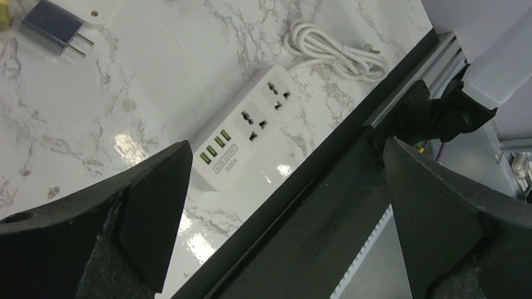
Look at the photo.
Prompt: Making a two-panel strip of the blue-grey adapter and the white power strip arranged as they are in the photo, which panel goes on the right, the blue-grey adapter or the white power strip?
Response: the white power strip

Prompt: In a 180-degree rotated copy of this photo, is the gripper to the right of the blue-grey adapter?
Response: no

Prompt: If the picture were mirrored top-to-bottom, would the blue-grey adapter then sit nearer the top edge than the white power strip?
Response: no

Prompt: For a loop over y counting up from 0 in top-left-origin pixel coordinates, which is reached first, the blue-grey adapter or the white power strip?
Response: the blue-grey adapter

